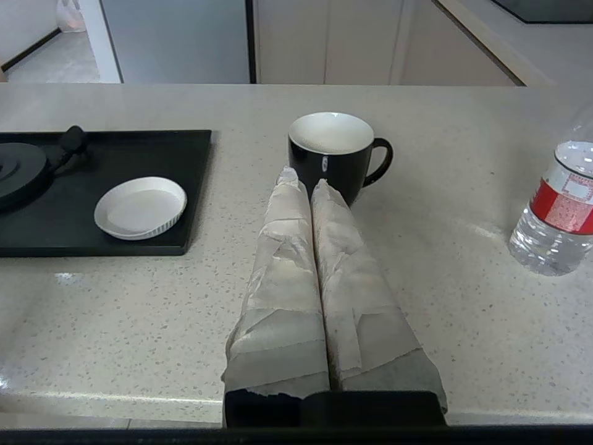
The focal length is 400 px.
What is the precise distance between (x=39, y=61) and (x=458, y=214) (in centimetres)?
301.0

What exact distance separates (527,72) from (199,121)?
658 millimetres

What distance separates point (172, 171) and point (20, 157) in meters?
0.203

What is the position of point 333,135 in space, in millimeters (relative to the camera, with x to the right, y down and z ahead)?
(42, -99, 455)

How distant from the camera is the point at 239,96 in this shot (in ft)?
2.228

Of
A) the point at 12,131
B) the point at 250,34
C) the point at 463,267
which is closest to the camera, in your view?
the point at 463,267

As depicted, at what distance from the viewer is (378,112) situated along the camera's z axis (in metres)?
0.655

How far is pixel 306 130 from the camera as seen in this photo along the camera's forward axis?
450 mm

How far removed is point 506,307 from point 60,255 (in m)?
0.451

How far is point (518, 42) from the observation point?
89.9cm

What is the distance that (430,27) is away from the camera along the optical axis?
4.597 feet

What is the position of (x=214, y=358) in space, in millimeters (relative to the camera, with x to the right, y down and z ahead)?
(-70, 115, 334)

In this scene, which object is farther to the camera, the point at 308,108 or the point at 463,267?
the point at 308,108

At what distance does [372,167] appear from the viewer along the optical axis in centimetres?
53.9

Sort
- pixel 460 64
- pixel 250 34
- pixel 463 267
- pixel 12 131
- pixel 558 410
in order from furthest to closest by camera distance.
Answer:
pixel 250 34 → pixel 460 64 → pixel 12 131 → pixel 463 267 → pixel 558 410

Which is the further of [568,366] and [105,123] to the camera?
[105,123]

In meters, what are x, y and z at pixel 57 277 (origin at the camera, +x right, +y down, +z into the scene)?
(-0.242, 0.055, 0.387)

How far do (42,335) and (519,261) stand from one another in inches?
18.67

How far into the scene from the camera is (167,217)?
44.8 centimetres

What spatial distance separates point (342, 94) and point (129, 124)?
35.9 centimetres

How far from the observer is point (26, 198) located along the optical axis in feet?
1.538

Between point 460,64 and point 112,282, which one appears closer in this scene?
point 112,282

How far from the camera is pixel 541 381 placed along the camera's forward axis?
0.335 metres
